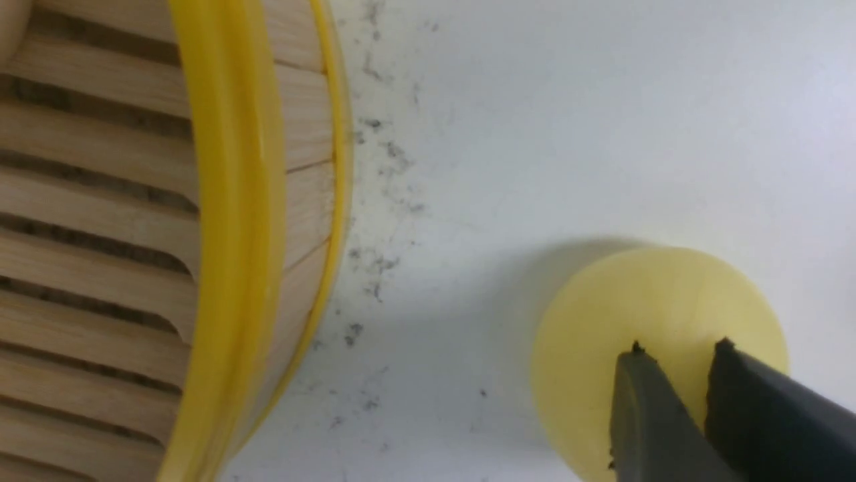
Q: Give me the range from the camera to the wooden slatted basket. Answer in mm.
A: 119 millimetres
